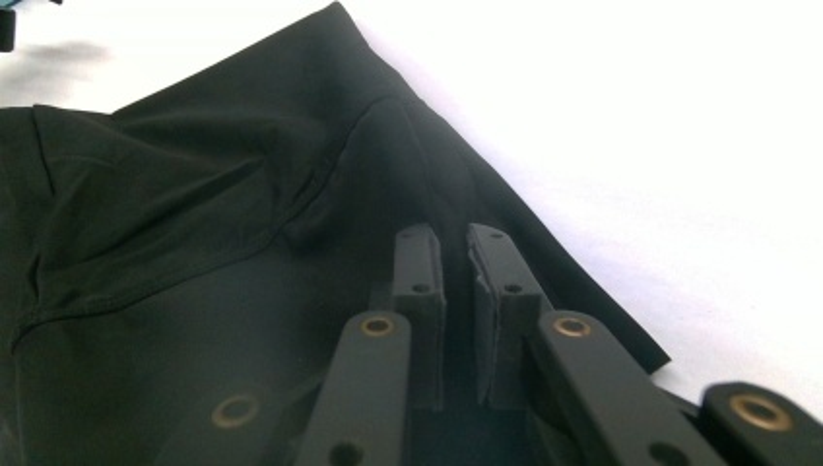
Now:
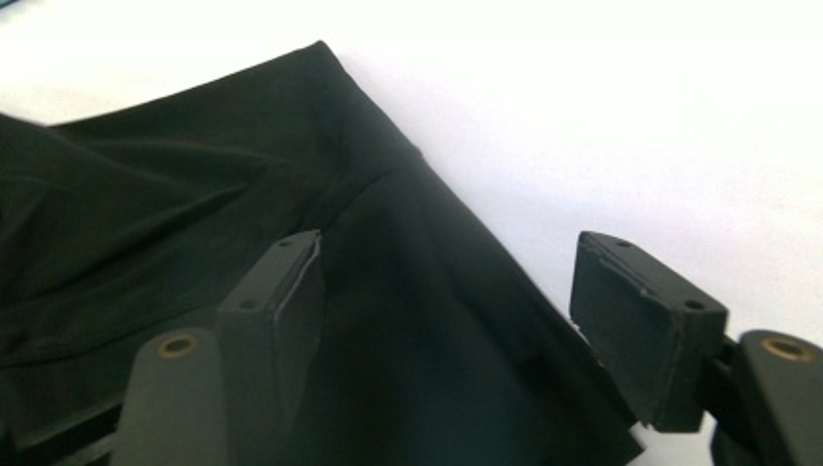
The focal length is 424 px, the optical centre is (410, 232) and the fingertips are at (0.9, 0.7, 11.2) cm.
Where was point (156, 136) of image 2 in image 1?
[184, 108]
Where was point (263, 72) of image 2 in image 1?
[282, 38]
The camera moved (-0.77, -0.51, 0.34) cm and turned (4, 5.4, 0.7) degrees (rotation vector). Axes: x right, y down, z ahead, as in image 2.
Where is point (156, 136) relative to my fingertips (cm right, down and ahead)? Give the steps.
Same point in image 1: (184, 108)
Lens distortion: small, but the point shifts too little to triangulate reliably
Estimated depth ≈ 22.0 cm
Right of the camera ≈ -13.4 cm
Down from the camera ≈ -5.0 cm
From the fingertips = (right, down, depth) - fingertips = (-13.4, -5.0, 22.0) - (0.9, 0.7, 11.2) = (-14.3, -5.7, 10.8) cm
Between the fingers? no
